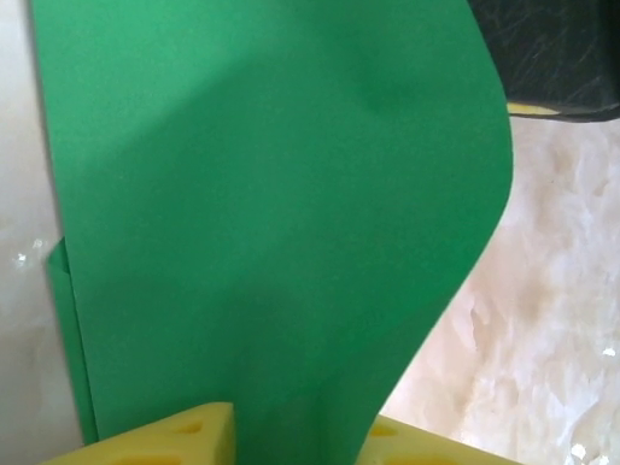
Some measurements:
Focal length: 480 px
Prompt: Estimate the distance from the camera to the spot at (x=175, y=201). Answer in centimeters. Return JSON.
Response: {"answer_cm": 9.4}

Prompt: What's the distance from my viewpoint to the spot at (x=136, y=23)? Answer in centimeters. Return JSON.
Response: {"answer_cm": 9.4}

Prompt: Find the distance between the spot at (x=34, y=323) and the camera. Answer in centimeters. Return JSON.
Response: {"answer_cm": 7.9}

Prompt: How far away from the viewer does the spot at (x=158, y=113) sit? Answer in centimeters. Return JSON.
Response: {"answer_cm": 9.4}

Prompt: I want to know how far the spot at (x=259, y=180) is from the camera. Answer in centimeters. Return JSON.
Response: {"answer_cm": 9.5}

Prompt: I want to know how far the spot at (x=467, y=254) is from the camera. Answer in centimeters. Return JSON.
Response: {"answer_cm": 7.6}

